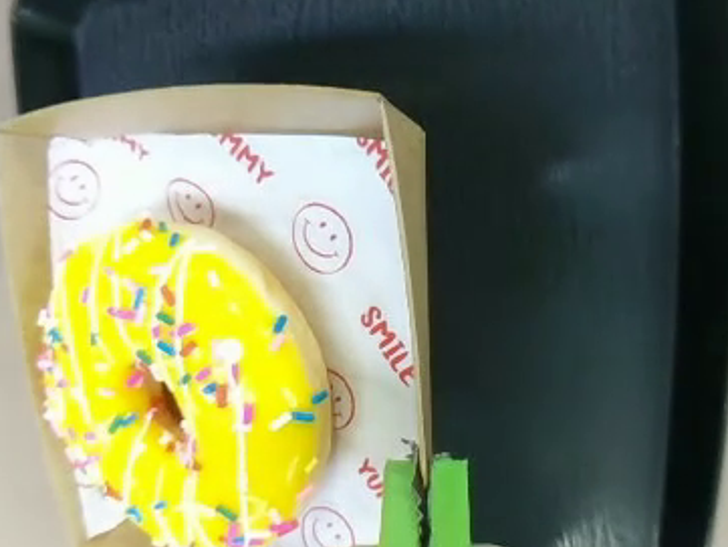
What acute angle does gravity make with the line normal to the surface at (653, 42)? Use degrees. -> 1 degree
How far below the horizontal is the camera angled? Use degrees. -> 71 degrees
